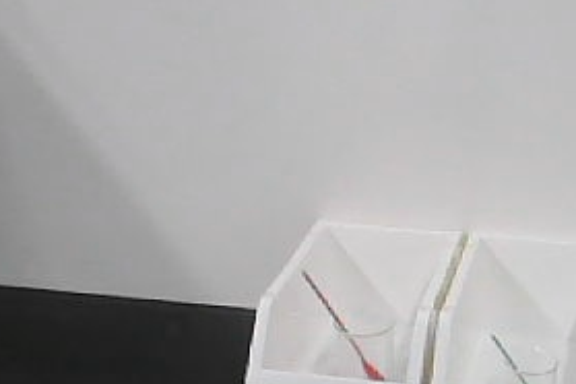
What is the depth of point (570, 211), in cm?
100.9
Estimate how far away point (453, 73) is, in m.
0.977
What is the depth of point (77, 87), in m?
1.065
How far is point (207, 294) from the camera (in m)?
1.128
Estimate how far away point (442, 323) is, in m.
0.885
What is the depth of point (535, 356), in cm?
101.5
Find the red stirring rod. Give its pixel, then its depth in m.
(372, 372), 0.992 m
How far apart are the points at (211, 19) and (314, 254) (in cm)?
25.3
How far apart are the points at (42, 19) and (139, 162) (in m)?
0.172
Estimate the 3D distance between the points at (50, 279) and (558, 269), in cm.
58.1
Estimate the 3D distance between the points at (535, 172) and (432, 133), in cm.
10.9
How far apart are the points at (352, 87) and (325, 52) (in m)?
0.042
